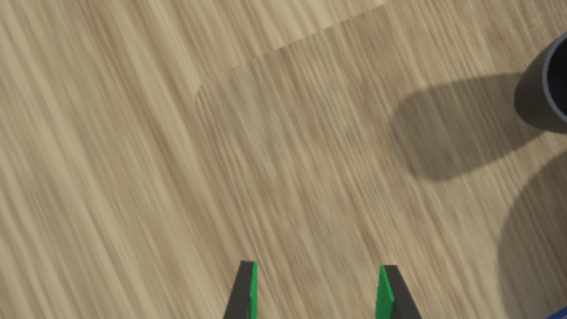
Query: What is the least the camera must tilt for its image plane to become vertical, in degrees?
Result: 85
